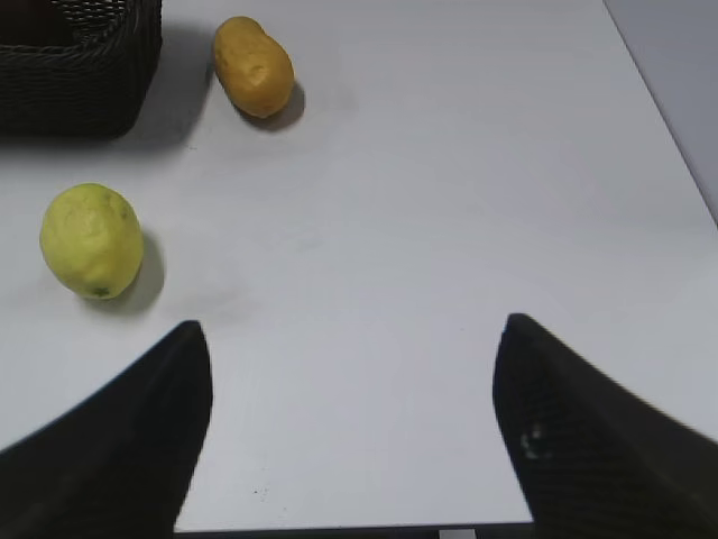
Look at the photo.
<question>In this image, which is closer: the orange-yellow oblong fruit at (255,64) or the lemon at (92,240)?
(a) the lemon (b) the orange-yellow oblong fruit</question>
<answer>a</answer>
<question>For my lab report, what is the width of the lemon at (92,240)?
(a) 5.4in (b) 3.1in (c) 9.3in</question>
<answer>b</answer>
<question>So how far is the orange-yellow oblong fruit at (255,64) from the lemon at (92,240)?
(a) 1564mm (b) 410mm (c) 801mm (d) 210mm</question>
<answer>d</answer>
